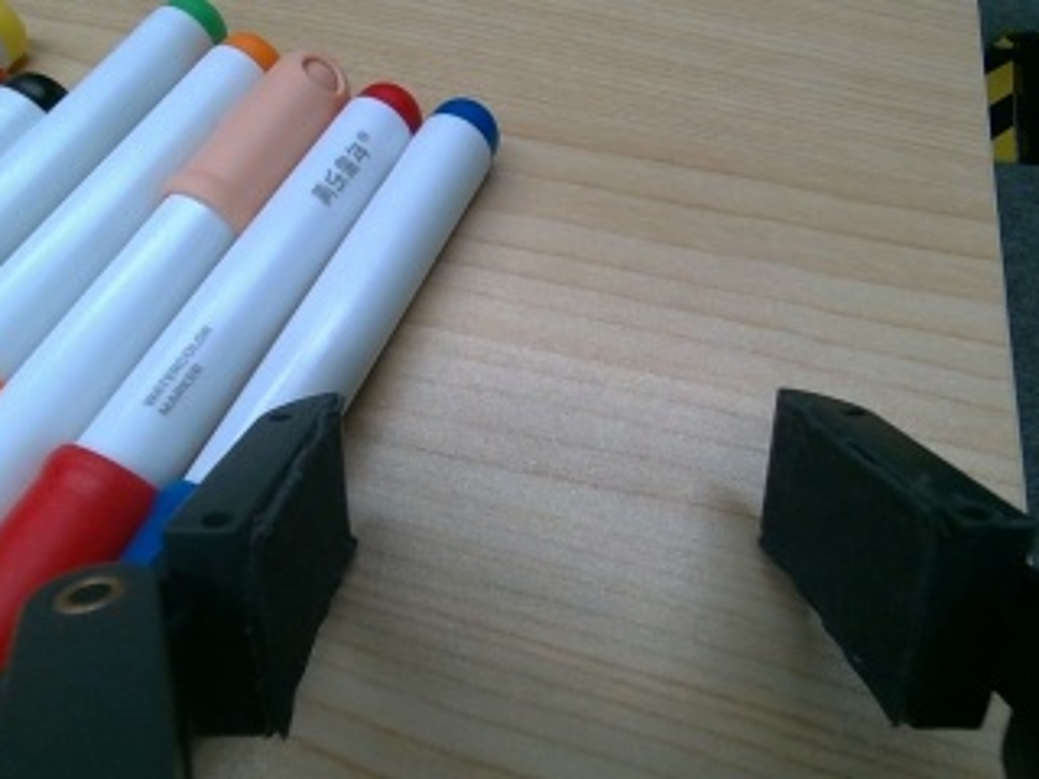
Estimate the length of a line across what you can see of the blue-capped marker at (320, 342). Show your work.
True size: about 1.5 cm
Opposite edges: (290, 321), (367, 376)
Size in pixels = sqrt((367 - 290)^2 + (376 - 321)^2) = 95 px
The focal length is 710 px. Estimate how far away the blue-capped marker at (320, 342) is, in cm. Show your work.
Depth = focal length * true size / size in pixels = 710 * 1.5 / 95 = 11.2 cm
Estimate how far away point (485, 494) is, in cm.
10.9
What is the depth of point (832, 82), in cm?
15.8
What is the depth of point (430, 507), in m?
0.11
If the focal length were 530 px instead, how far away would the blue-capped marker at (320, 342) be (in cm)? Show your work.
Depth = focal length * true size / size in pixels = 530 * 1.5 / 95 = 8.4 cm
